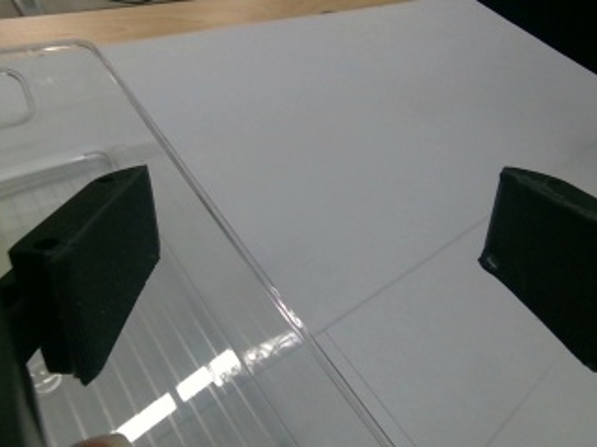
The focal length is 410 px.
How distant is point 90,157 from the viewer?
25.6cm

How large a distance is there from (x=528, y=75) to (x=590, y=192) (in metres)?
0.20

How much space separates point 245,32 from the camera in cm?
40.5

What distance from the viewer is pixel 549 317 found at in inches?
3.19

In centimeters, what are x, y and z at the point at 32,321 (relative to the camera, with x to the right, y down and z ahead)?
(-4.5, 1.7, 6.8)

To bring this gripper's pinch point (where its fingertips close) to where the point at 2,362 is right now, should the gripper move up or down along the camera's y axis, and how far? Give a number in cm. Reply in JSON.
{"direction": "down", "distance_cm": 2.2}

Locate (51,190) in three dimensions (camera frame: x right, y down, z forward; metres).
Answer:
(-0.144, -0.019, 0.234)

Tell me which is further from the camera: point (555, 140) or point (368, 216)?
point (555, 140)

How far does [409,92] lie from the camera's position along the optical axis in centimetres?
39.6

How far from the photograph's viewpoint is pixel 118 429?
164 millimetres

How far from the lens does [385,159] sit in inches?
12.56

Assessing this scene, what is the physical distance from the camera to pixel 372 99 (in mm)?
371

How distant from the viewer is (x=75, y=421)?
163 millimetres

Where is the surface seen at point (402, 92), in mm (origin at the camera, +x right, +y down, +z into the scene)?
(100, -128, 393)

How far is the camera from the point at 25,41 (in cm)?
35.8

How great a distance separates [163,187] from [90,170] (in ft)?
0.15

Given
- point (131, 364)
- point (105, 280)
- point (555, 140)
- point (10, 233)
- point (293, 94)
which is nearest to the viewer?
point (105, 280)

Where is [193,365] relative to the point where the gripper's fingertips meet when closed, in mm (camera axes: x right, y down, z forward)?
(-53, 71, 79)

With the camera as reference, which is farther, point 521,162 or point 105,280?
point 521,162

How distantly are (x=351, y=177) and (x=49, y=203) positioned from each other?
19.4 cm

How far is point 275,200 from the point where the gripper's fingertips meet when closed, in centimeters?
15.9

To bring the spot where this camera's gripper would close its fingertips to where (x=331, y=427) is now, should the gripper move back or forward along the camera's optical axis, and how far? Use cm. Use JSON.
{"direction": "forward", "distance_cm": 7.5}

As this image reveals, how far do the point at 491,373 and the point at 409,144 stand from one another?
19.1cm

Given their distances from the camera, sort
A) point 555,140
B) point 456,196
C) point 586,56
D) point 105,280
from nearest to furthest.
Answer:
point 105,280
point 456,196
point 555,140
point 586,56

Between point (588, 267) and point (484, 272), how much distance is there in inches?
8.20

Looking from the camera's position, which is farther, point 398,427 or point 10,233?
point 10,233

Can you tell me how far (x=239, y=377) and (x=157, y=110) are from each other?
0.21 meters
